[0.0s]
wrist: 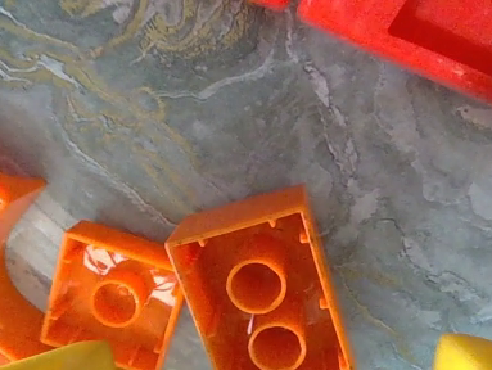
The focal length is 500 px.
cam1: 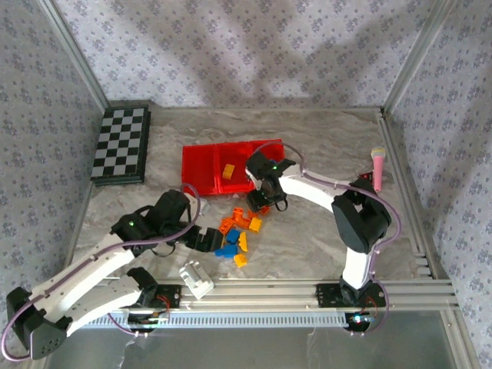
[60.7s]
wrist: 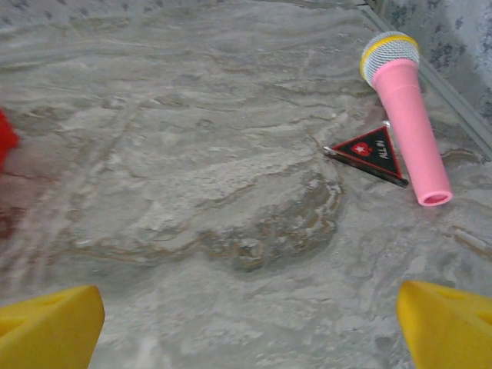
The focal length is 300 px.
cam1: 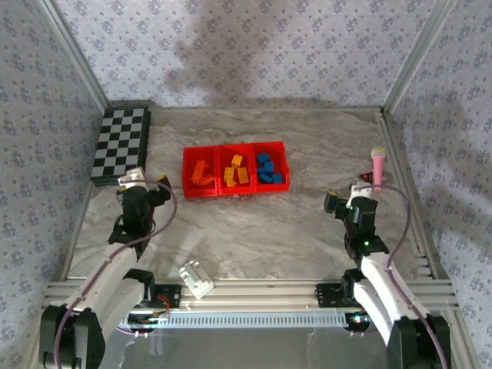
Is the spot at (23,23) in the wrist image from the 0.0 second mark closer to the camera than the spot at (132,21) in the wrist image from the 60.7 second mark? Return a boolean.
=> true
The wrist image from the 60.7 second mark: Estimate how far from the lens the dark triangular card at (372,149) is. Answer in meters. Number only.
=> 0.249
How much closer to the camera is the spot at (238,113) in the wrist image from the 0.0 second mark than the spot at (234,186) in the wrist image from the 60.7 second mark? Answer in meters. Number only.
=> 0.117
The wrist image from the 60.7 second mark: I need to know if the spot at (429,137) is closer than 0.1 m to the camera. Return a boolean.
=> false
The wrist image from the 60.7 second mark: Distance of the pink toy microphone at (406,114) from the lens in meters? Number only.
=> 0.247
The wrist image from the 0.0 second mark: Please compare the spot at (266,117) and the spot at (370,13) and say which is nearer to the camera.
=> spot at (370,13)
